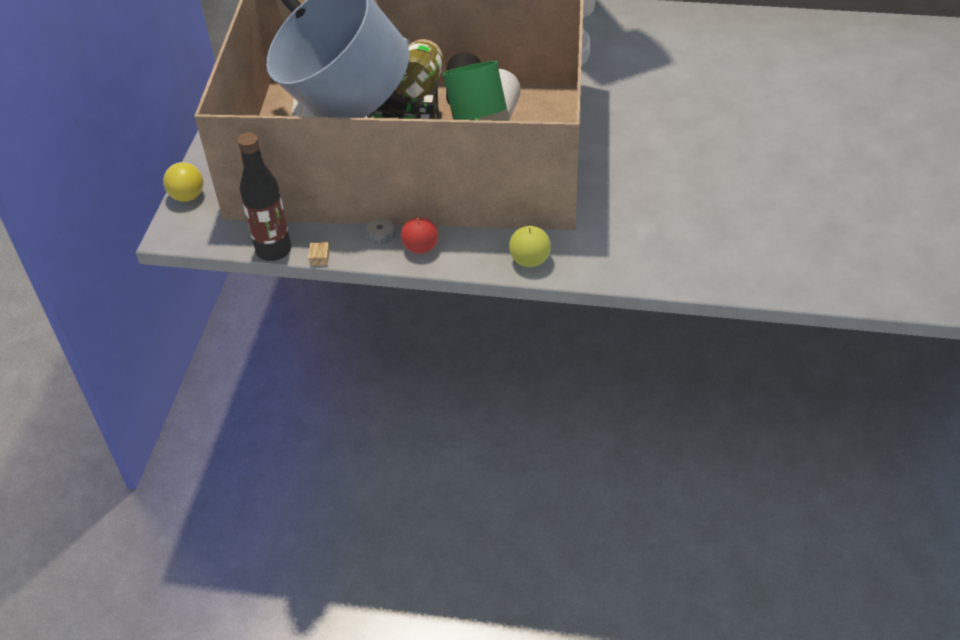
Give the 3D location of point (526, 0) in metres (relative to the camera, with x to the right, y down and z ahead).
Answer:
(0.083, -0.570, 2.037)

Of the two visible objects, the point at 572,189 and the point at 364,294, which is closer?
the point at 572,189

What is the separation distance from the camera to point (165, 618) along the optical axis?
2.255 meters

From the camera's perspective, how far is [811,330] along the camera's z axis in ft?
8.856

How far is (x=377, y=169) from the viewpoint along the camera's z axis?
1837mm

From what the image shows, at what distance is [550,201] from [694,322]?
0.977 m

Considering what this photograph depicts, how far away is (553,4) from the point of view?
80.26 inches

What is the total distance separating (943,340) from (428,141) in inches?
58.78

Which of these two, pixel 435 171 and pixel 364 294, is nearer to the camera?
pixel 435 171

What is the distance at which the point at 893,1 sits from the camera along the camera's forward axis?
227.0 centimetres

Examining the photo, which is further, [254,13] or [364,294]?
[364,294]

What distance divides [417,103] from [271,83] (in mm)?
339

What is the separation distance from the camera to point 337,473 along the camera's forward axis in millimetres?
2472

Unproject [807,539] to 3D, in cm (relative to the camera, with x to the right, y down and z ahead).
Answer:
(66.6, 44.7, 232.4)

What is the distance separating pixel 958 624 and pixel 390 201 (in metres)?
1.354

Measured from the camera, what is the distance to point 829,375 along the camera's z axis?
2607mm

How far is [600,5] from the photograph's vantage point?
234.6 centimetres
